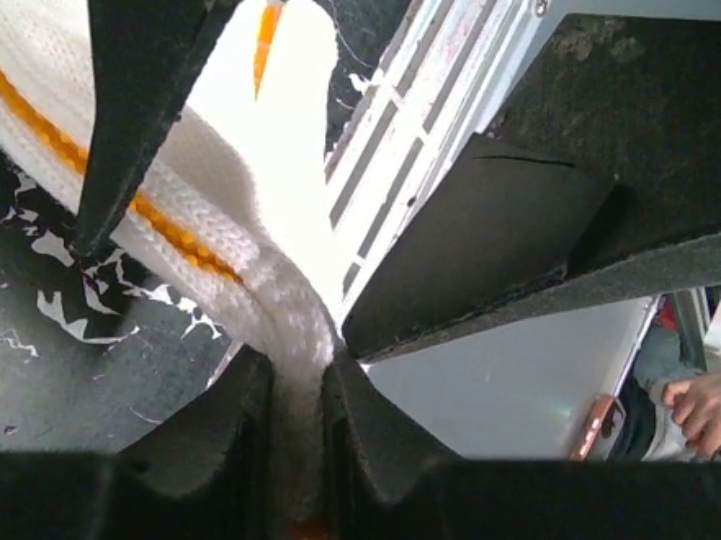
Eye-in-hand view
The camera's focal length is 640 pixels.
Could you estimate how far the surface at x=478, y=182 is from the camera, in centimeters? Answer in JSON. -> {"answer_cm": 11.7}
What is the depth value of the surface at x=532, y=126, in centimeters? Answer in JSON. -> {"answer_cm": 11.1}
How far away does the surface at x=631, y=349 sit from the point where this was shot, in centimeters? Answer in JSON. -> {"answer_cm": 72.5}
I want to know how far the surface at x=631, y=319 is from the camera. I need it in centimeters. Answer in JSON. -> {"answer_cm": 69.1}
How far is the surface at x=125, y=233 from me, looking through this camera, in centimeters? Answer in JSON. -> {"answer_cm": 12.3}
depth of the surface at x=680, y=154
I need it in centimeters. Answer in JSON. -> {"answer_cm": 8.3}
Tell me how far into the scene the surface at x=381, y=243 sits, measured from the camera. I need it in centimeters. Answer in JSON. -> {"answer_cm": 31.4}
